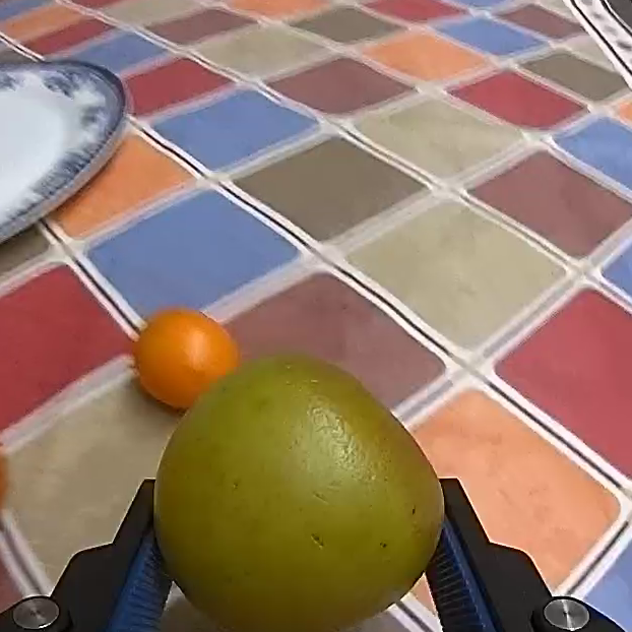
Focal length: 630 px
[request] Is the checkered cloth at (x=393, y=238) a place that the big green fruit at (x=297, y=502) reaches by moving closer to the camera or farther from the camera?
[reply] Farther.
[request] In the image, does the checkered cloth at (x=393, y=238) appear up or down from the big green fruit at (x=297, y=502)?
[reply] Up.
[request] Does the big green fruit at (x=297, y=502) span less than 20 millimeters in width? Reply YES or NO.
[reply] NO.
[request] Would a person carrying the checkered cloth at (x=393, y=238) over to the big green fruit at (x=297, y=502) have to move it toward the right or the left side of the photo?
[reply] Left.
